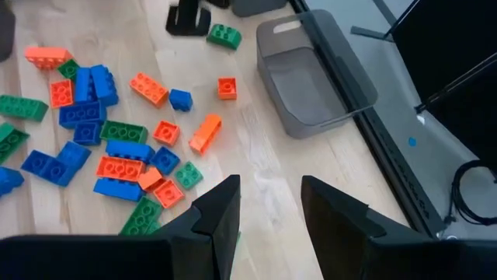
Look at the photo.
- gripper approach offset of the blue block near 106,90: 317mm
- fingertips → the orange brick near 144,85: 391mm
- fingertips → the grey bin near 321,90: 401mm
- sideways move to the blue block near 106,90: 247mm left
